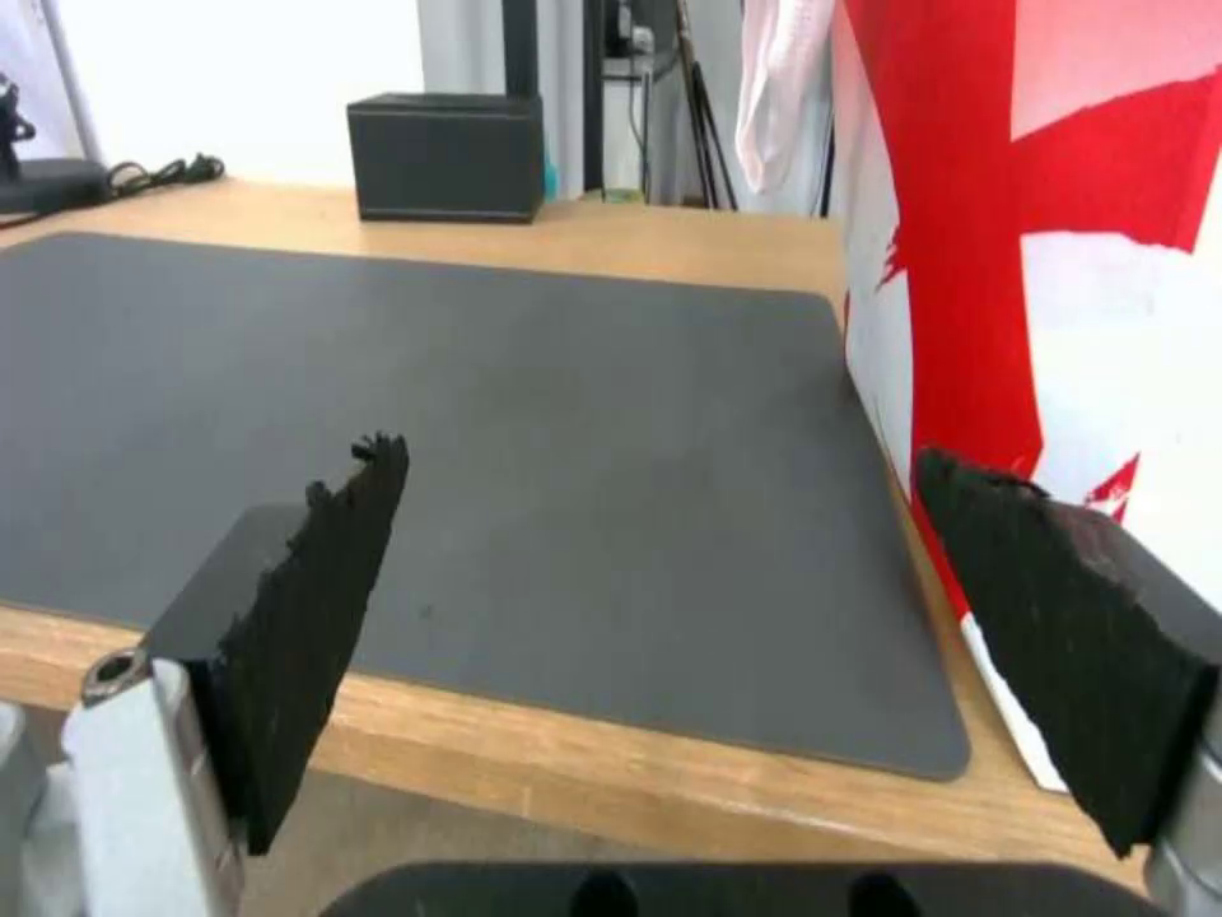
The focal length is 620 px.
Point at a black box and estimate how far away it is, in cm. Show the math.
Pixel: (434, 157)
Opposite edges: (353, 156), (543, 159)
Apparent size = sqrt((543 - 353)**2 + (159 - 156)**2) = 190 px
Physical size ~ 21.1 cm
Depth = focal length * physical size / apparent size = 620 * 21.1 / 190 = 68.9 cm
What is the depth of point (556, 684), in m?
0.243
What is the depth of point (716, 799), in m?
0.213
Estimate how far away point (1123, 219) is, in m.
0.157
